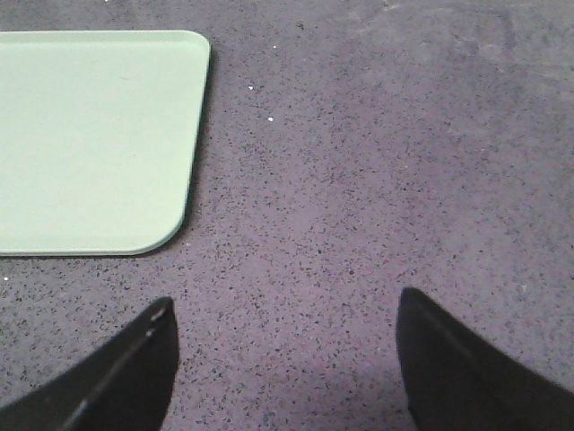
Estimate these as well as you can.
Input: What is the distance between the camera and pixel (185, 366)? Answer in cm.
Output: About 26.8 centimeters.
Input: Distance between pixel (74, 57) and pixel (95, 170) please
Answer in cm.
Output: Roughly 16.3 centimeters.
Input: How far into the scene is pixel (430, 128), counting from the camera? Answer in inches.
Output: 15.3 inches, roughly.
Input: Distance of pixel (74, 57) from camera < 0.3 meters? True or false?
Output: False.
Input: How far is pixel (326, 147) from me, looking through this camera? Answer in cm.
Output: 37.7 centimeters, roughly.
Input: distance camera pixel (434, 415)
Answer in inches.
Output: 3.6 inches from the camera.
